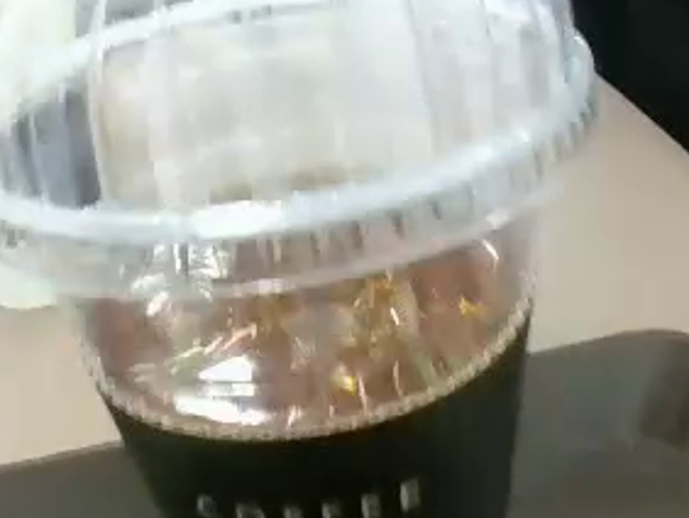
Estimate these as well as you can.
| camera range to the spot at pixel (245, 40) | 3.6 in |
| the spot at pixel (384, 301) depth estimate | 4.2 in |
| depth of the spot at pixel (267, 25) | 3.5 in |
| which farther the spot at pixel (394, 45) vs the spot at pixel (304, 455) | the spot at pixel (304, 455) |
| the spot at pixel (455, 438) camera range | 5.0 in |
